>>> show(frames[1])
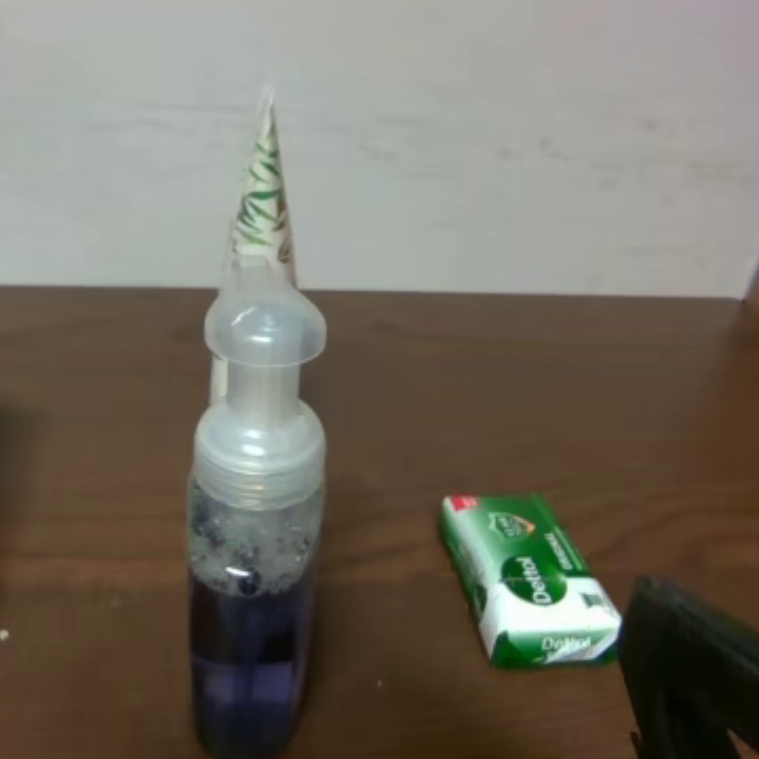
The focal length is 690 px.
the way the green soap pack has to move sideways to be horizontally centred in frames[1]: left.
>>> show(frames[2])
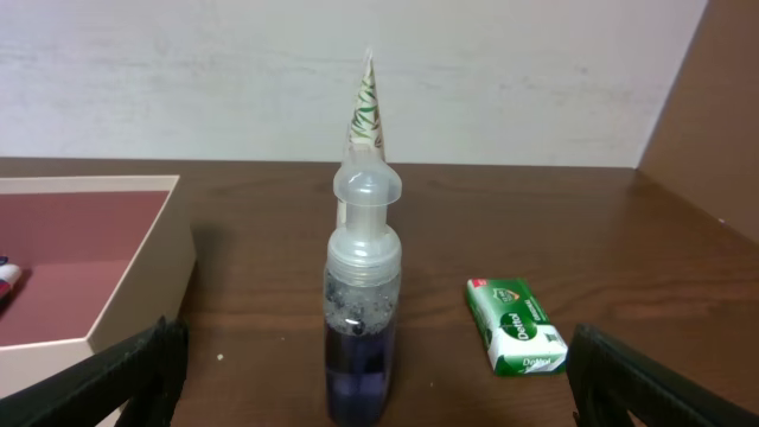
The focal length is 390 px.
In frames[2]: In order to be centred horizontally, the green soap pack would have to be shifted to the left.
